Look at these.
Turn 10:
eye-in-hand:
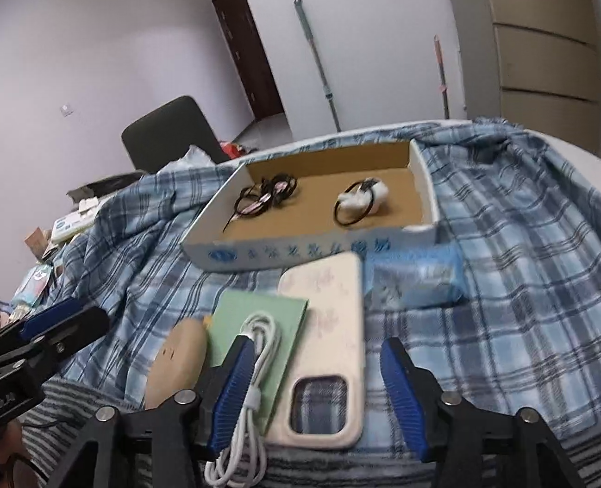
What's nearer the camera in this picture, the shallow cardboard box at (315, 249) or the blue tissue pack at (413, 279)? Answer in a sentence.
Between the shallow cardboard box at (315, 249) and the blue tissue pack at (413, 279), the one closer to the camera is the blue tissue pack.
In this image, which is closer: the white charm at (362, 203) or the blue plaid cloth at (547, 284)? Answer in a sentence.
Checking the white charm at (362, 203) against the blue plaid cloth at (547, 284), the one with less depth is the blue plaid cloth.
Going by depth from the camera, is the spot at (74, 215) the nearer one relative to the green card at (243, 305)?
no
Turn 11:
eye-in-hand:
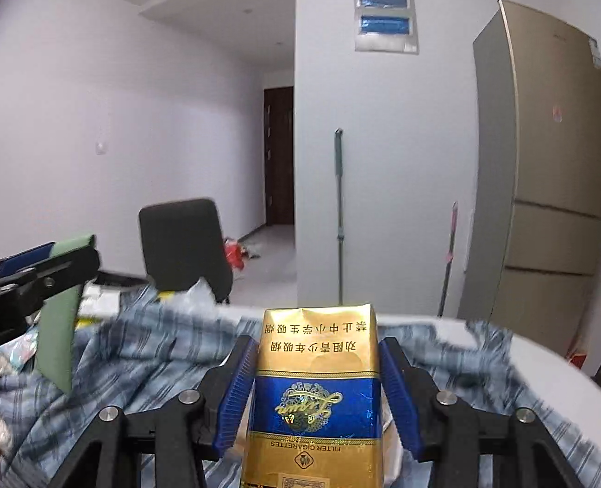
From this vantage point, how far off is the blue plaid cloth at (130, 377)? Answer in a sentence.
As far as I can tell, the blue plaid cloth at (130, 377) is 13.6 in from the camera.
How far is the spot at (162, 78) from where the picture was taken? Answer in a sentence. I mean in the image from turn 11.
From where the picture was taken, the spot at (162, 78) is about 75.4 in away.
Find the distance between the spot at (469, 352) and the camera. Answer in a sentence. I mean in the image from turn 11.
The distance between the lens and the spot at (469, 352) is 13.8 in.
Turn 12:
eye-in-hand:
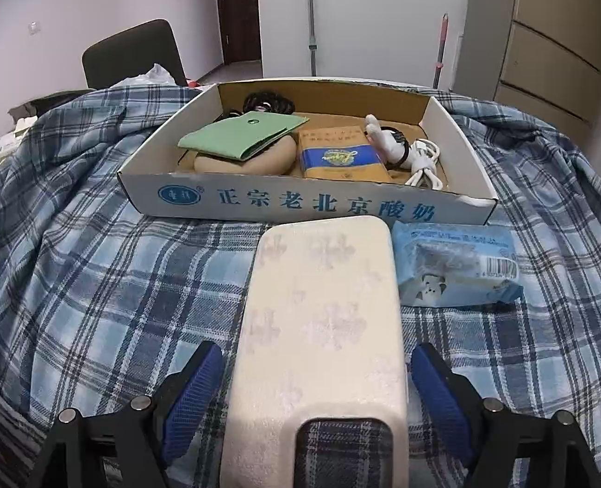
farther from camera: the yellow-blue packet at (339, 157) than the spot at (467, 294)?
yes
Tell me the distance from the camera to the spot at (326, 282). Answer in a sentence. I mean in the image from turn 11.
The spot at (326, 282) is at a depth of 62.3 in.
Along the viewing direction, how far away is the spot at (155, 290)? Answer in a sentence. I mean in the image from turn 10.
The camera sees the spot at (155, 290) at a depth of 11.8 in.
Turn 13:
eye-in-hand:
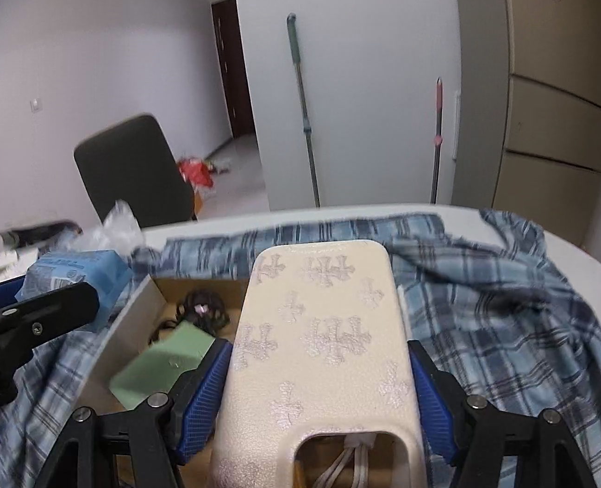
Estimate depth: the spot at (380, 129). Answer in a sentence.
The camera is separated from the spot at (380, 129) by 46.1 in.
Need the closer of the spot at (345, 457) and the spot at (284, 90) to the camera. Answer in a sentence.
Between the spot at (345, 457) and the spot at (284, 90), the one that comes first in depth is the spot at (345, 457).
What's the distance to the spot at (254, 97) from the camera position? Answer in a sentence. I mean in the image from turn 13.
Relative to the camera, the spot at (254, 97) sits at a depth of 46.1 in.
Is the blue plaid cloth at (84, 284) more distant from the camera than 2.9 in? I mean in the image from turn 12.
yes
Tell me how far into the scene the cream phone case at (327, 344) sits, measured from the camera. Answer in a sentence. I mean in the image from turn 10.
The depth of the cream phone case at (327, 344) is 6.7 in.
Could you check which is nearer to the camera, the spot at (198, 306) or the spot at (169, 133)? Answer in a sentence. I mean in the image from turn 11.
Weighing the spot at (198, 306) against the spot at (169, 133) for camera distance, the nearer is the spot at (198, 306).
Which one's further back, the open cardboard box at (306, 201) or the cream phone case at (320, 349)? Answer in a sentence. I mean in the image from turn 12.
Comparing the open cardboard box at (306, 201) with the cream phone case at (320, 349), the object at greater depth is the open cardboard box.
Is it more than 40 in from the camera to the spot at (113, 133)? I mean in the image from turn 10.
yes
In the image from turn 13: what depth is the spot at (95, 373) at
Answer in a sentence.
The scene depth at the spot at (95, 373) is 6.7 in.
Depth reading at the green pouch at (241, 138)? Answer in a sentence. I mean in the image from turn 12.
From the lens, the green pouch at (241, 138) is about 7.9 in away.
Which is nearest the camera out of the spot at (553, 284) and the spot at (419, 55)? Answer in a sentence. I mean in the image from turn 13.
Comparing the spot at (553, 284) with the spot at (419, 55), the nearer to the camera is the spot at (553, 284).
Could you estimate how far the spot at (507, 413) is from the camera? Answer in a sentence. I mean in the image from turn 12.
The spot at (507, 413) appears at a camera distance of 2.2 in.
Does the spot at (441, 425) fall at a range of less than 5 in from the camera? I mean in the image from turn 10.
yes
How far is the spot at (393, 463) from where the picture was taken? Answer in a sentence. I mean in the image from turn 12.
The spot at (393, 463) is at a depth of 2.9 in.
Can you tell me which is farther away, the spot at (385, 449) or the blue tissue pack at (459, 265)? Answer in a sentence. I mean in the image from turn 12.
Comparing how far the spot at (385, 449) and the blue tissue pack at (459, 265) are from the camera, the farther is the blue tissue pack at (459, 265).
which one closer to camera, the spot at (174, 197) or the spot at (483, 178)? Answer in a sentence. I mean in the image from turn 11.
Between the spot at (174, 197) and the spot at (483, 178), the one that comes first in depth is the spot at (483, 178).
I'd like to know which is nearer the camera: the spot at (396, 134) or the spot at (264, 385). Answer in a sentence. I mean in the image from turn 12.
Between the spot at (396, 134) and the spot at (264, 385), the one more in the foreground is the spot at (264, 385).
